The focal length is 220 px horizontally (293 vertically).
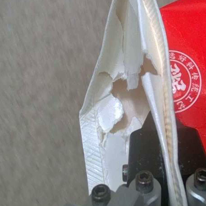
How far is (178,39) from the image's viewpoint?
0.603 ft

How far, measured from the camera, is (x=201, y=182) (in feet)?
0.276

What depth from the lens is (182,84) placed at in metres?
0.172

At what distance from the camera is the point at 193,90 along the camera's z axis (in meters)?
0.164
